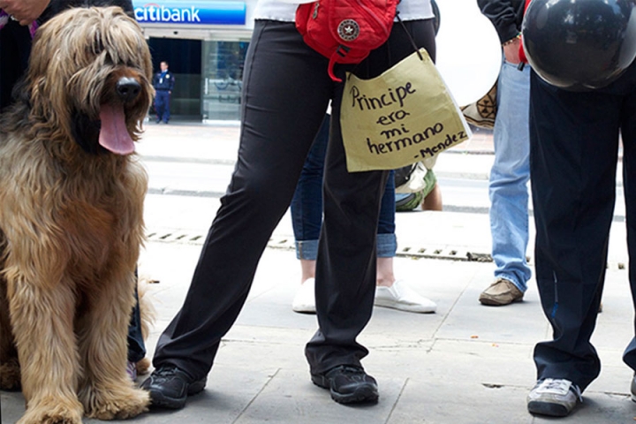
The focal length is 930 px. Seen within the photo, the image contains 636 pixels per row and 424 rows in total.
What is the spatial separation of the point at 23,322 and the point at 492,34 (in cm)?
275

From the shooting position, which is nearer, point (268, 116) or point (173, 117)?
point (268, 116)

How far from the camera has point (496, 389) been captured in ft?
11.5

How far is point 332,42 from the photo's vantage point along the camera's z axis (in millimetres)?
3078

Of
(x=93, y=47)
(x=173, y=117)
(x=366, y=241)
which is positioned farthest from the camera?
(x=173, y=117)

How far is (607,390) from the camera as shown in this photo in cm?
351

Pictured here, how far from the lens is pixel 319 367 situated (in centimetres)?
346

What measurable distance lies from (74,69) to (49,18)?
546 millimetres

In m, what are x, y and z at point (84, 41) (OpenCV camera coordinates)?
(-0.72, -0.53, 2.88)

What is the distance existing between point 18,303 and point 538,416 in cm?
179

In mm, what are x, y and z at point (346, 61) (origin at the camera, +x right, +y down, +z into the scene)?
(97, -508, 3141)

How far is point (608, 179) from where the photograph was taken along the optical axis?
10.8 ft

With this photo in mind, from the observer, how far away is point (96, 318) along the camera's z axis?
3.20 meters

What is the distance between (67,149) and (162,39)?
2938cm

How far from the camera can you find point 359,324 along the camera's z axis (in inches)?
138

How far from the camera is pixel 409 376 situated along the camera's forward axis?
366 cm

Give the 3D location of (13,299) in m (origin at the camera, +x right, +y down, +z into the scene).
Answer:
(-0.98, 0.28, 3.00)

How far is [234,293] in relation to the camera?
10.6ft

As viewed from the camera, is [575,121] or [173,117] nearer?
[575,121]

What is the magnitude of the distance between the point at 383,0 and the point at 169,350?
1409mm

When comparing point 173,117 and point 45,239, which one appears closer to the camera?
point 45,239

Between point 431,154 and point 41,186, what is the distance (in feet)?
4.29

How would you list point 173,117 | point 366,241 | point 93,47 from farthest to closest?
point 173,117 > point 366,241 > point 93,47
